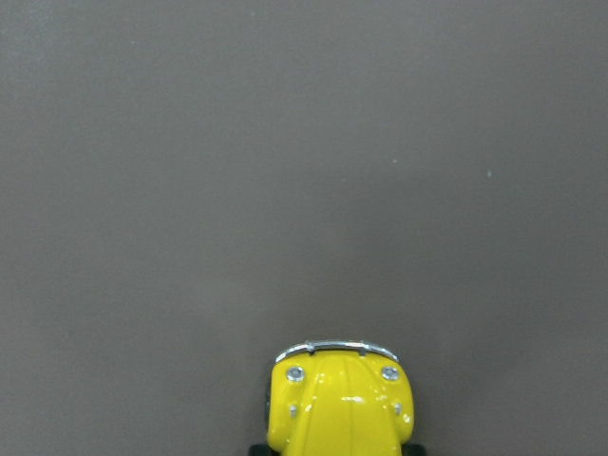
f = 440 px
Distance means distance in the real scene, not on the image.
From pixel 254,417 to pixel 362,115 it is 11.8 cm.
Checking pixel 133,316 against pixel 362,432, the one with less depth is pixel 362,432.
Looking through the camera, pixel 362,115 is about 16.6 cm away.
